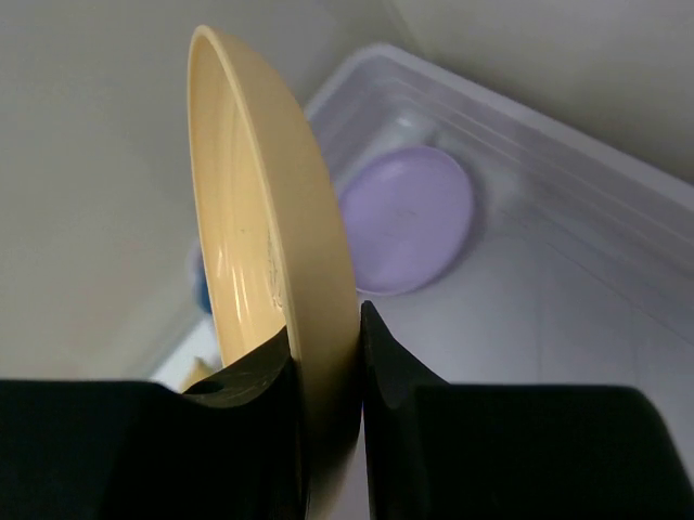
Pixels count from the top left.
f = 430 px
Of pixel (600, 407) and pixel (118, 132), the more distant from the viewpoint is pixel (118, 132).
Relative to the camera, pixel (292, 145) sits at a depth of 10.3 cm.
In terms of distance to the camera, between pixel (165, 28) and pixel (622, 207) the larger belongs to pixel (165, 28).
From the lens, pixel (639, 300) is about 37.2 cm away.
Pixel (359, 65) is at a depth of 53.3 cm.
